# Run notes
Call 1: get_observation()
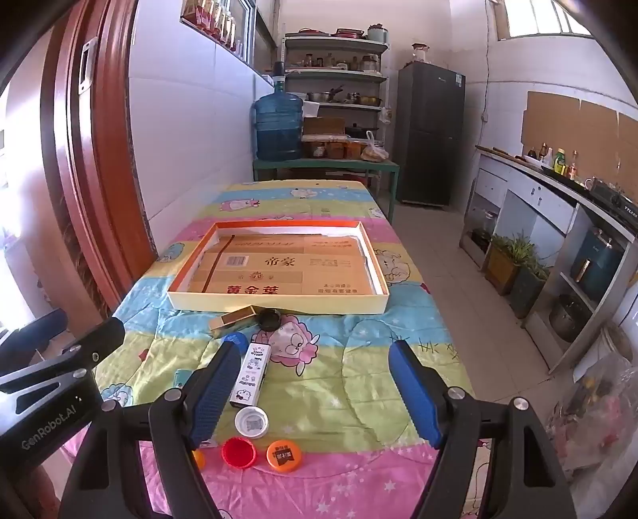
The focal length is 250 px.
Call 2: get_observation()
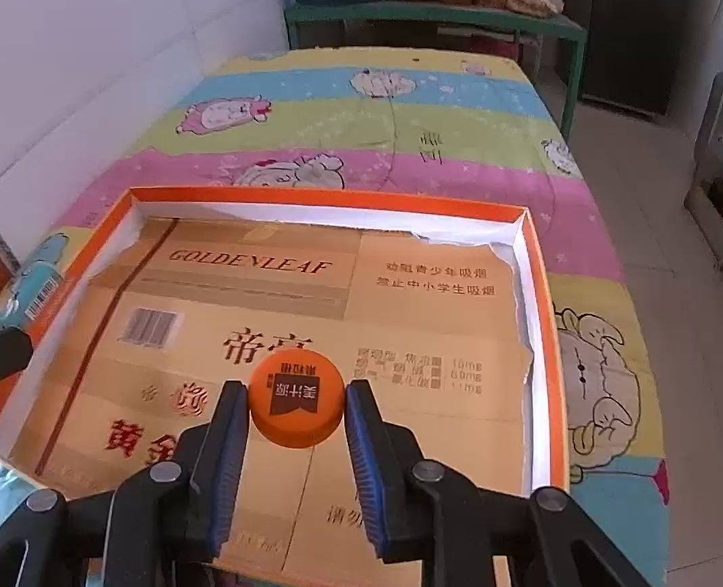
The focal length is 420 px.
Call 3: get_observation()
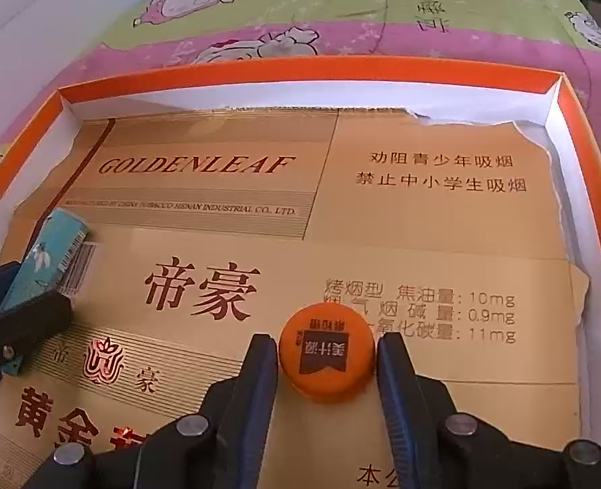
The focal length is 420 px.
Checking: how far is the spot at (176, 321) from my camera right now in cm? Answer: 14.7 cm
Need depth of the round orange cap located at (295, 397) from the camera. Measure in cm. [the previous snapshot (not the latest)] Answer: 11.8 cm
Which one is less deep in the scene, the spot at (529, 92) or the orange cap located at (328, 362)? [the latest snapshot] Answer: the orange cap located at (328, 362)
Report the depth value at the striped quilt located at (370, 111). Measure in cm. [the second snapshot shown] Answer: 42.5 cm
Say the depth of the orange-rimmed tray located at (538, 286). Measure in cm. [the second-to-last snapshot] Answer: 21.9 cm
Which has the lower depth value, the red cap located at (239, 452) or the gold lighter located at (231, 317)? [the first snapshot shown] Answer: the red cap
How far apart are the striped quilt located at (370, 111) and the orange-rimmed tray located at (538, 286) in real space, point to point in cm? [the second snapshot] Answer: 29.6 cm
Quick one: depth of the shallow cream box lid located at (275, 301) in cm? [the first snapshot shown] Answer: 29.9 cm
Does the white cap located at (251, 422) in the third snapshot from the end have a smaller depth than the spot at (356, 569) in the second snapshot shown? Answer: no
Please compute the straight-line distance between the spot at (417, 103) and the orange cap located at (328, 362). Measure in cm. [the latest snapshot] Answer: 13.4 cm
